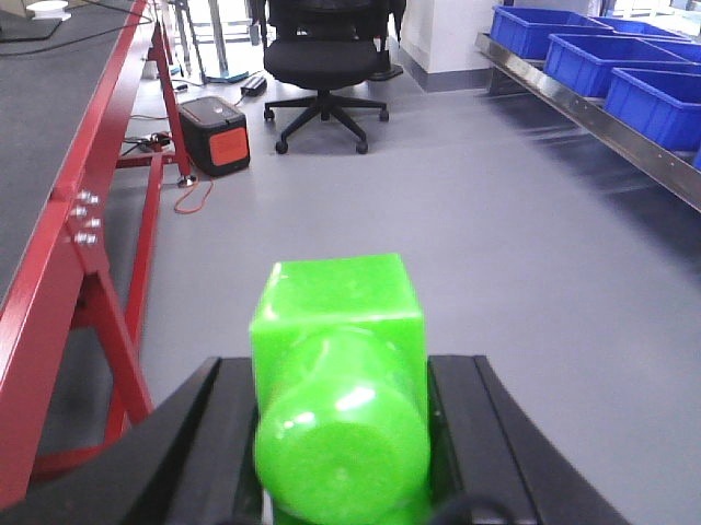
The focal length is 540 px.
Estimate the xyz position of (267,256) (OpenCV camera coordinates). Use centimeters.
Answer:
(-23.4, 5.9, 186.3)

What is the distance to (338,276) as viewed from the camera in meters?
0.11

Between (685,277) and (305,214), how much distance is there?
1297mm

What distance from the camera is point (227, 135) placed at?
2.21 metres

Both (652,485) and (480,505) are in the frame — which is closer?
(480,505)

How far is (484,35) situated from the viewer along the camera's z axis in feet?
8.97

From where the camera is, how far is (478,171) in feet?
7.55

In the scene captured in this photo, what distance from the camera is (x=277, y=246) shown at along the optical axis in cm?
190.8

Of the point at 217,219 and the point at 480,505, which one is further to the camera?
the point at 217,219

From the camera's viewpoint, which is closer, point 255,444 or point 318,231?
point 255,444

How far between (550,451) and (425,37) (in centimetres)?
308.5

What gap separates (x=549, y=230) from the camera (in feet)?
6.42

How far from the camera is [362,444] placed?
0.08m

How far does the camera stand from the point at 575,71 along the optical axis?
6.809 feet

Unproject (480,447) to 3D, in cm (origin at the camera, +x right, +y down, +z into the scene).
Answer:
(2.2, 3.2, 8.3)

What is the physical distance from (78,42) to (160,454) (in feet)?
4.87

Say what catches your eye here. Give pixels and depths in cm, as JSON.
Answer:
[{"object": "green block", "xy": [337, 373], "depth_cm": 8.7}]

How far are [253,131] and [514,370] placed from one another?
5.668ft
